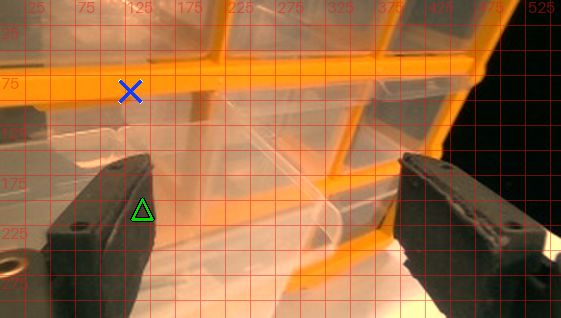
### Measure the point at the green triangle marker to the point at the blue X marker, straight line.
9.1 cm

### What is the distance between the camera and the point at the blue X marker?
16.1 cm

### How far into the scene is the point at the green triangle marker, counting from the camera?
8.5 cm

